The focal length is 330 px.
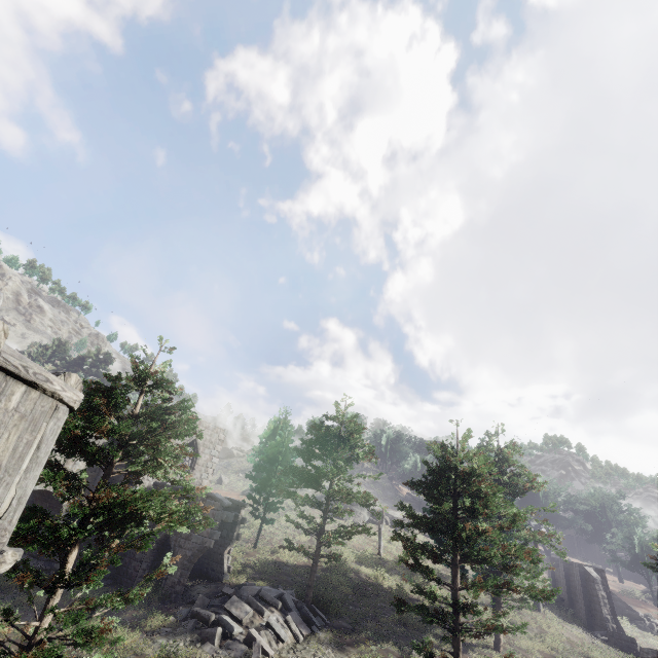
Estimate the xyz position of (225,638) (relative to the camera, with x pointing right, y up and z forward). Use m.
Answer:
(-4.26, -12.79, 13.57)

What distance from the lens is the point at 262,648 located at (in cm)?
1301

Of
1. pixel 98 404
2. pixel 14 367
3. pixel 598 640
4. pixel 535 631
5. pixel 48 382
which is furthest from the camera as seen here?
pixel 598 640

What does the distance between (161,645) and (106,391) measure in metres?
9.81

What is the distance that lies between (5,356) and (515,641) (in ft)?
94.1

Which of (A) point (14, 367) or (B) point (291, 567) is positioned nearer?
(A) point (14, 367)

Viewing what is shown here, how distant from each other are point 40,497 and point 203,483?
9166mm

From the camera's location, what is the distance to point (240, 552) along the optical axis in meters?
24.5

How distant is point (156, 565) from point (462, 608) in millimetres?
19144

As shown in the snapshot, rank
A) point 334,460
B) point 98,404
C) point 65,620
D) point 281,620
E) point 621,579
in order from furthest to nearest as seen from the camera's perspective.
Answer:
point 621,579 > point 334,460 > point 281,620 > point 98,404 > point 65,620

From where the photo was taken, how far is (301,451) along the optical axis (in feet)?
66.2

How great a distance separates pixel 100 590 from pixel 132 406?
14104 mm

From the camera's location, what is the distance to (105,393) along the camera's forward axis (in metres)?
9.90

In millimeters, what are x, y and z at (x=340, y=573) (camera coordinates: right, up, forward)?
(866, -17882, 24094)

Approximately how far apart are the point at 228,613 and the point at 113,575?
8360mm

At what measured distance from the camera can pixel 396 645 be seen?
1524 cm

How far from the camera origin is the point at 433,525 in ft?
40.7

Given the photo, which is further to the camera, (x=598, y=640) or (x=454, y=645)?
(x=598, y=640)

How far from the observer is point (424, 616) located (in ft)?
37.9

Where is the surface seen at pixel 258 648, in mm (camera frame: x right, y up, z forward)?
(-2733, -12387, 12766)

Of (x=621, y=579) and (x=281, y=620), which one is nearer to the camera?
(x=281, y=620)

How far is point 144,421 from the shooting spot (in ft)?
34.5

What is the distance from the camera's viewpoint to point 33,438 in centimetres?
582
